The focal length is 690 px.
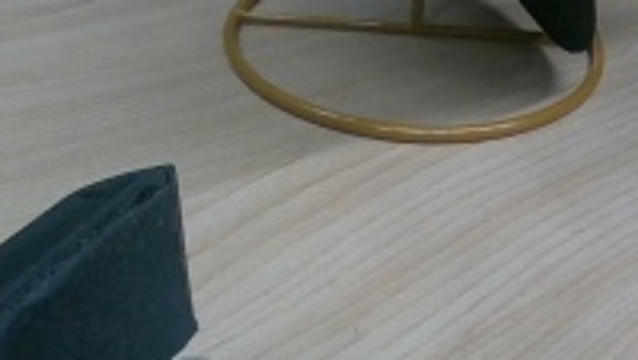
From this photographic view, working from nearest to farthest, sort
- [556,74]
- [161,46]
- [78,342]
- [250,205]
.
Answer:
[78,342], [250,205], [556,74], [161,46]

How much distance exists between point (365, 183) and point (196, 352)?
0.249 feet

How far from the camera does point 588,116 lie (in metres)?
0.247

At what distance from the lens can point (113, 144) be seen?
0.241 meters

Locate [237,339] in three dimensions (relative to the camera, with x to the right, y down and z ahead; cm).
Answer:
(-1.9, 3.9, 17.6)

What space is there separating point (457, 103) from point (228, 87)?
85mm

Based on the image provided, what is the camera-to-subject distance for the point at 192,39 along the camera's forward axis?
0.975 ft

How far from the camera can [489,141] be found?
9.32 inches

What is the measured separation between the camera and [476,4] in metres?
0.320

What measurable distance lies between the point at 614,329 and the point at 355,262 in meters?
0.072

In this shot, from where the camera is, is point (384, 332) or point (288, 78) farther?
point (288, 78)

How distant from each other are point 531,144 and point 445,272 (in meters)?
0.070

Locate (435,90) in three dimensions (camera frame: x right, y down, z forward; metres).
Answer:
(0.045, -0.034, 0.262)

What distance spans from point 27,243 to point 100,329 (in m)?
0.012

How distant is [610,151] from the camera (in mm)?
230

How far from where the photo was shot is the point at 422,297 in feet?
0.599

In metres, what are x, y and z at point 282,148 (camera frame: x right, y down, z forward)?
(-0.011, -0.011, 0.237)

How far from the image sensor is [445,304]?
0.181 meters

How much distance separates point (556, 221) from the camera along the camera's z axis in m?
0.203

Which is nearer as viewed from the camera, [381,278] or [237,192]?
[381,278]

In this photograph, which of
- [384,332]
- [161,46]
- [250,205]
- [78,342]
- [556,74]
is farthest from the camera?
[161,46]

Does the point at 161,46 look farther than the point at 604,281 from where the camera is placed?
Yes

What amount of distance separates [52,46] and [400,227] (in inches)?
6.62
